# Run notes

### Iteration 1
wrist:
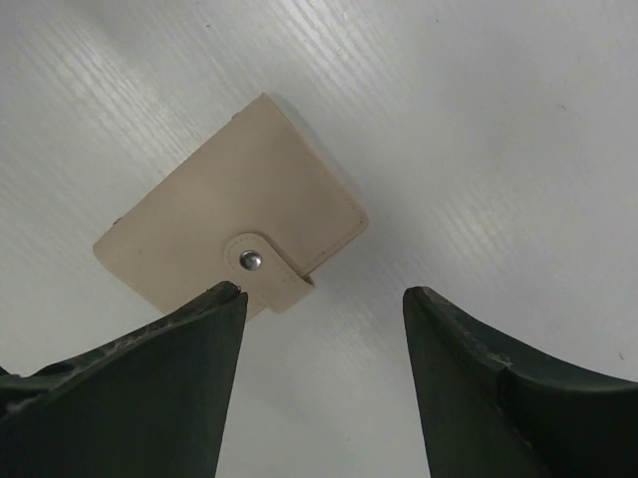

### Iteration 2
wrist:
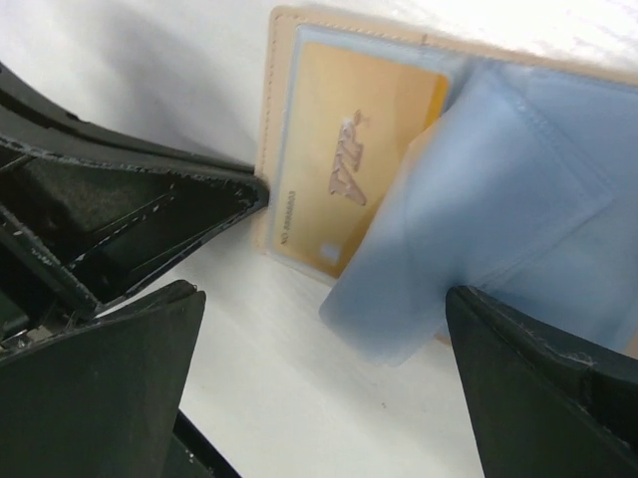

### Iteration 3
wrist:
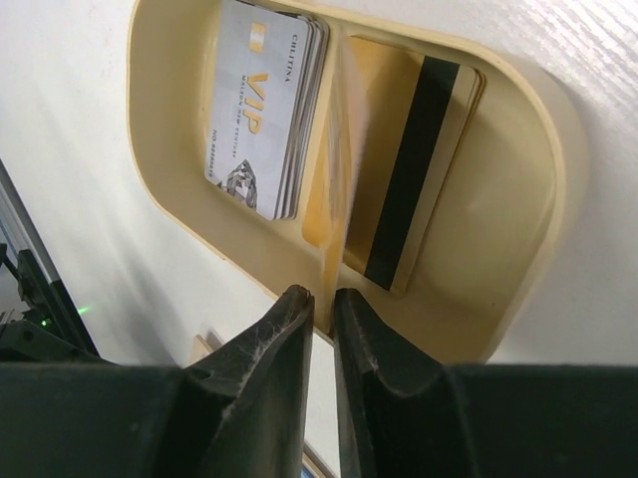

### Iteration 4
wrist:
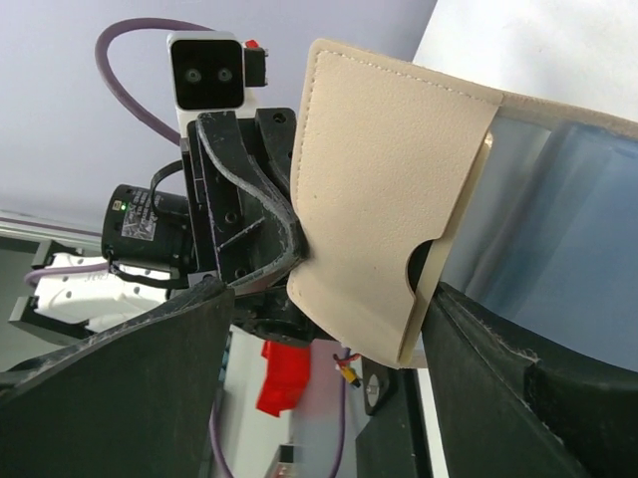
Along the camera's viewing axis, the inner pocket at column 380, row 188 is 12.2 centimetres out.
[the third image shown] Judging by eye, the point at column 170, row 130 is 21.4 centimetres from the camera.
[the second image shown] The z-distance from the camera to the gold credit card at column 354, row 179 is 16.1 centimetres.
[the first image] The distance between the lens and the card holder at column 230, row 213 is 20.6 centimetres.
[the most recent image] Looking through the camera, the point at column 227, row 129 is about 23.2 centimetres away.
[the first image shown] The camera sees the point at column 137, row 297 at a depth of 22.0 centimetres.
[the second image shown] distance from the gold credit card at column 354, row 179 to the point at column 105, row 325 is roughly 9.7 centimetres
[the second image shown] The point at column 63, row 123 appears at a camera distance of 16.4 centimetres.
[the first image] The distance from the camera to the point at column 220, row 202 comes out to 20.3 centimetres.
